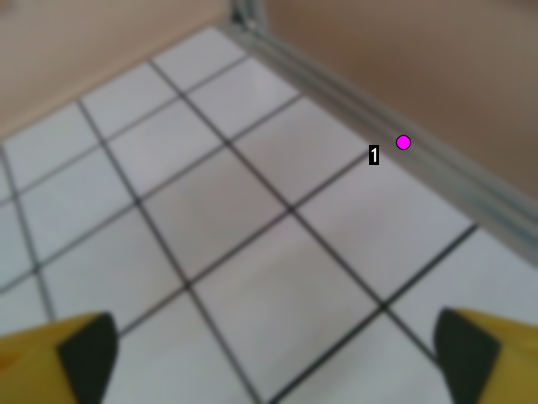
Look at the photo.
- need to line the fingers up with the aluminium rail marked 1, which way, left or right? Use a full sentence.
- The side of the gripper that the aluminium rail marked 1 is on is the right.
